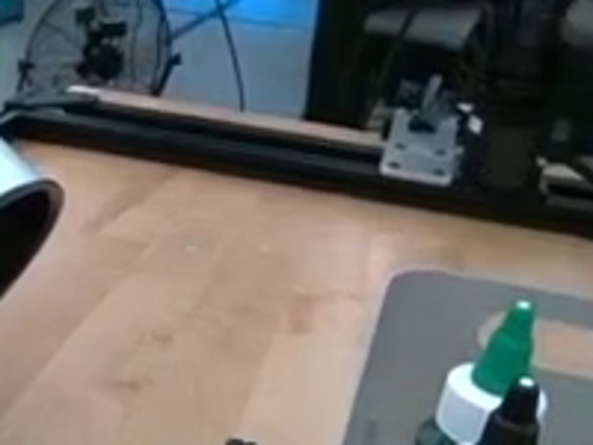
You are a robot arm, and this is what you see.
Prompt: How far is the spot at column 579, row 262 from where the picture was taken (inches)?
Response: 26.1 in

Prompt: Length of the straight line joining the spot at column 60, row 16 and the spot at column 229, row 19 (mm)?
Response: 621 mm

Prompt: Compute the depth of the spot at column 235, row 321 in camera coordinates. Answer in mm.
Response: 513 mm

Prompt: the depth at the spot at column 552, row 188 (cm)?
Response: 74.0 cm

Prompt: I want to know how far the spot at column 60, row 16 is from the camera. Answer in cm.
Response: 352.4 cm

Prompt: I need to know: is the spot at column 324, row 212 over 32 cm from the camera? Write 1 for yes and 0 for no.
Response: 1

